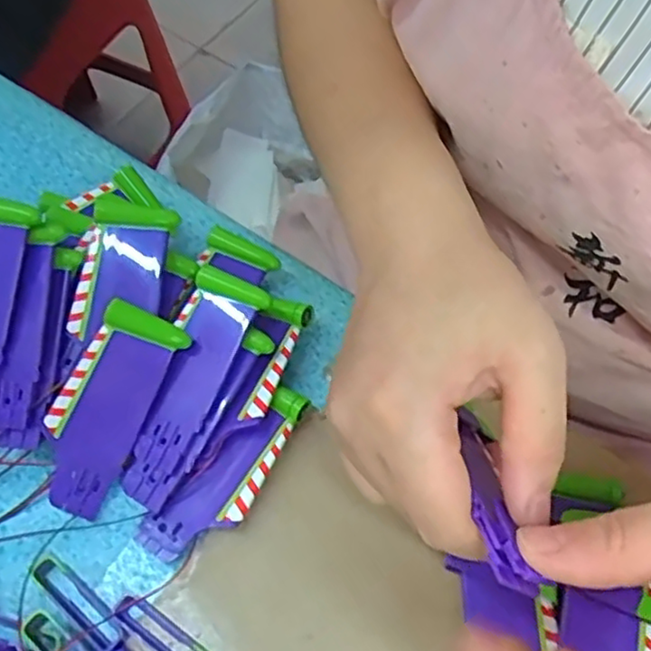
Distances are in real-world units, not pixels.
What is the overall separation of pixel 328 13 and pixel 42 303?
19.4 centimetres

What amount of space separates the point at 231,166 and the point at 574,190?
0.659 meters

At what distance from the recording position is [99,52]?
944 mm

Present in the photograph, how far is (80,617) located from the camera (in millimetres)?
282

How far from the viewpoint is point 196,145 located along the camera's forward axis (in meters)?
0.810

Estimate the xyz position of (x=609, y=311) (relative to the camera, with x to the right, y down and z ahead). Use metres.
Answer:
(0.130, -0.006, 0.308)

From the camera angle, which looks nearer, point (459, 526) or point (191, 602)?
point (459, 526)

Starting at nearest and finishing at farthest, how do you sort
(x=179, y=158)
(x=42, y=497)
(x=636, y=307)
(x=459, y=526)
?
1. (x=459, y=526)
2. (x=636, y=307)
3. (x=42, y=497)
4. (x=179, y=158)

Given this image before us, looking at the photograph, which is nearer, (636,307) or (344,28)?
(636,307)

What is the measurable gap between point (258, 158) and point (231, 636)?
0.686m

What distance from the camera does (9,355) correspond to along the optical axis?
0.296 m

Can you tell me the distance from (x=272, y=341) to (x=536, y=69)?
0.161m

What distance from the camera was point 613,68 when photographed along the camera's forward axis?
0.713ft

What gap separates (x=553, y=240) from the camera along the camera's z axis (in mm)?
280

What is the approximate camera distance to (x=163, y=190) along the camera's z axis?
0.379m

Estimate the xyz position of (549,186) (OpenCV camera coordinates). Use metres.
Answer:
(0.086, -0.053, 0.257)

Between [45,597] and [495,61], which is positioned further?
[45,597]

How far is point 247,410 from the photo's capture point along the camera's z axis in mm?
307

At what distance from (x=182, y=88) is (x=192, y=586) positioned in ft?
4.169

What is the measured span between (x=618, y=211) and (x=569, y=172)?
0.074 feet

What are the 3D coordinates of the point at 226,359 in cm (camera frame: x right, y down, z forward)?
(-4.5, 1.5, 31.0)

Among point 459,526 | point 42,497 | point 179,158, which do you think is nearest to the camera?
point 459,526

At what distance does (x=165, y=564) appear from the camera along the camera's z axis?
0.952 feet
